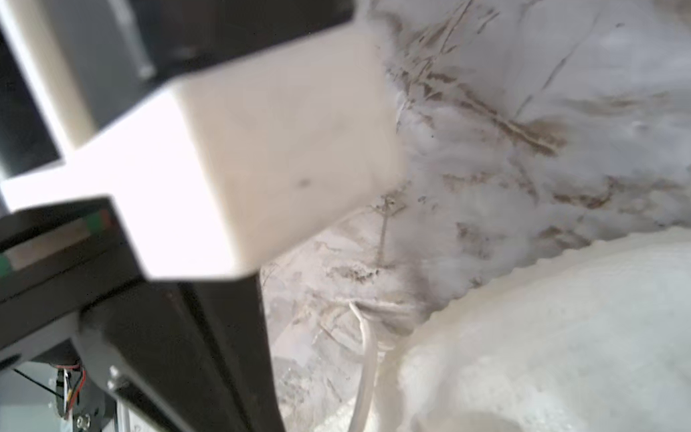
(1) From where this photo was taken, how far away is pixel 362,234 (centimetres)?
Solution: 23.8cm.
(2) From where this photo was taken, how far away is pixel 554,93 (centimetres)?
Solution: 20.2cm.
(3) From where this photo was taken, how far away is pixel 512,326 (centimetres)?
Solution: 14.7cm.
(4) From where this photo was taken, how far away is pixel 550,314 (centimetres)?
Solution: 14.3cm.
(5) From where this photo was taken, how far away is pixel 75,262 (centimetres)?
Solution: 9.0cm.
